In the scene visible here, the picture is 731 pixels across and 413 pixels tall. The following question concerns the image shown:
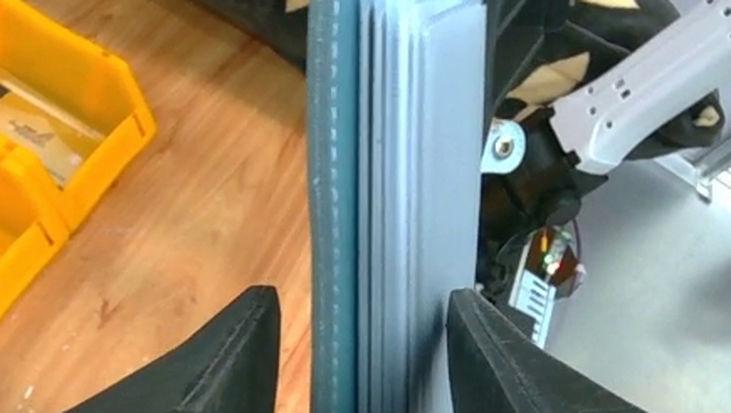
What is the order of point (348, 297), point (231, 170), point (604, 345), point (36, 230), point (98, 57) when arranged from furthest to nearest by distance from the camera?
point (604, 345), point (231, 170), point (98, 57), point (36, 230), point (348, 297)

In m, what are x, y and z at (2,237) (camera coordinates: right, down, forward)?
(-0.261, 0.022, 0.517)

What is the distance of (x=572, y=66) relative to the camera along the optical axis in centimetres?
60.5

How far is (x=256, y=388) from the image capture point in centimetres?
11.9

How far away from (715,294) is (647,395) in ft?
0.653

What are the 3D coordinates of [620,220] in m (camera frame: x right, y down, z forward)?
(0.291, 0.016, 0.827)

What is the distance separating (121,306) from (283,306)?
12.6 cm

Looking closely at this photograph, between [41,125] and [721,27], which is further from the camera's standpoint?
[41,125]

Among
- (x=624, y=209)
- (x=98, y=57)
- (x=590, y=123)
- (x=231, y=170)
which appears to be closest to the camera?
(x=98, y=57)

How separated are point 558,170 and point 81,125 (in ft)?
1.296

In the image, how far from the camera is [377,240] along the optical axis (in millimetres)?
118

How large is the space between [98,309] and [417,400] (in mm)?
440

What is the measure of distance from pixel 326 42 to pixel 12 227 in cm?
47.7

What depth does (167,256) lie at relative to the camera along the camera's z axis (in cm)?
56.7

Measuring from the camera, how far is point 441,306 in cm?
13.9

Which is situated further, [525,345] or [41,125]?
[41,125]

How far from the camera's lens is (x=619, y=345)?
2.371 feet

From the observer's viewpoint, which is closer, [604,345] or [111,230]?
[111,230]

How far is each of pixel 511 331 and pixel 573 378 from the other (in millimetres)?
22

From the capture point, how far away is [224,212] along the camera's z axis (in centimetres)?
61.0

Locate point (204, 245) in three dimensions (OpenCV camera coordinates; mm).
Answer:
(-130, 32, 586)

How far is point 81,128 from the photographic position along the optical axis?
1.919 feet

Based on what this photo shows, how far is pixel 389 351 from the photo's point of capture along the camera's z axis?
0.125 meters
